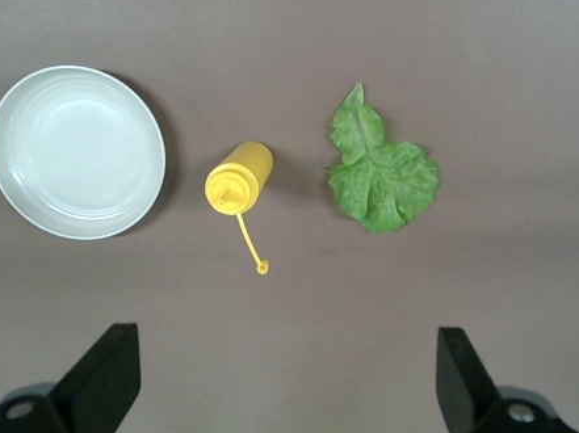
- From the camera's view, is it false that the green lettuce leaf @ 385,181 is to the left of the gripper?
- Yes.
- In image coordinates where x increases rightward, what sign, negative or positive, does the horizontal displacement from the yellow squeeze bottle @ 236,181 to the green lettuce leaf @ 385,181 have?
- Positive.
